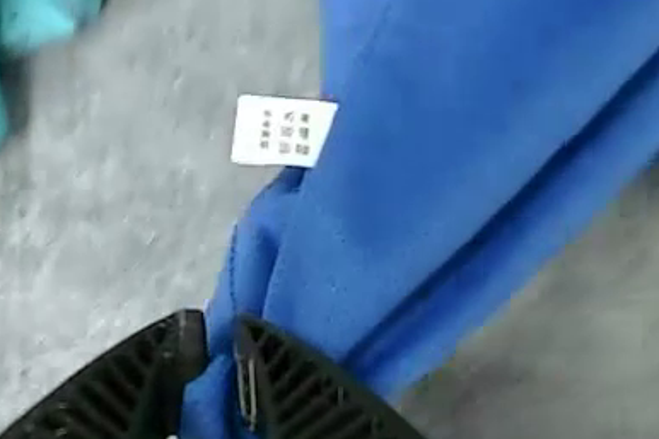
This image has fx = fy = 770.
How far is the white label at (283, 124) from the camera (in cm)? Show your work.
Actual size ≈ 2.0 cm
Endpoints: (281, 164), (286, 97)
Size in the image = √((286 − 281)² + (164 − 97)²) = 67 px
Distance = focal length × actual size / size in the image = 770 × 2.0 / 67 = 23.0 cm
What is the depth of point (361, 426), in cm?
10.3
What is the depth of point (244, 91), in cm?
23.2
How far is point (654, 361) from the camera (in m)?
0.243
